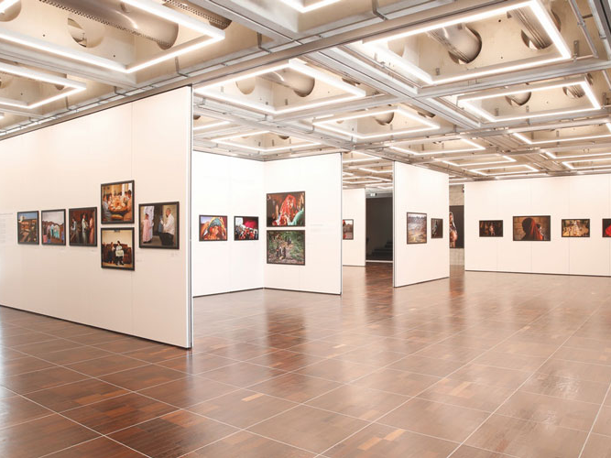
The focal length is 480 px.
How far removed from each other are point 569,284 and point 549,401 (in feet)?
53.0

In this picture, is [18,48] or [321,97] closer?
[18,48]

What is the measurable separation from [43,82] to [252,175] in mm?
8175

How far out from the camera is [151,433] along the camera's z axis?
5353mm

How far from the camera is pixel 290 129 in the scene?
13.5 m

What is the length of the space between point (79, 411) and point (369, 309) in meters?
9.18

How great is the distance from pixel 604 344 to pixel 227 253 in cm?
1197

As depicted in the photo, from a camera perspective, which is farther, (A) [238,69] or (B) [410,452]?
(A) [238,69]

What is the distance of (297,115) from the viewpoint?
12.0 metres

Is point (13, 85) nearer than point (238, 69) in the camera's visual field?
No

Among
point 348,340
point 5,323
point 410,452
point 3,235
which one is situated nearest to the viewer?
point 410,452

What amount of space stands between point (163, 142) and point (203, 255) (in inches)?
287

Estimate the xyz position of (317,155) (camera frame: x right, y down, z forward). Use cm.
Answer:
(44, -268, 1754)

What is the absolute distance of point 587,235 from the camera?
78.7 feet

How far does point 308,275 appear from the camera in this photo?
1788 centimetres

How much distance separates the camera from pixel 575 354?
877cm

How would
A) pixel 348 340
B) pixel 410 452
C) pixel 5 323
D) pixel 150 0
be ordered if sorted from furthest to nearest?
pixel 5 323 > pixel 348 340 > pixel 150 0 > pixel 410 452

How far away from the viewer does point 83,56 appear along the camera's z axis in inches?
331

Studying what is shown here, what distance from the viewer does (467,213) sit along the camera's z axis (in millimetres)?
27849

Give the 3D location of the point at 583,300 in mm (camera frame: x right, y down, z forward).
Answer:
(8990, 2321, 15448)

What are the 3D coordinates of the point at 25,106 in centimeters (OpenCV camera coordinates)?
(-660, -288, 1150)

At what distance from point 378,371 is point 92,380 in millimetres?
4383

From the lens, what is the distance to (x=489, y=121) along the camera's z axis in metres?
13.4
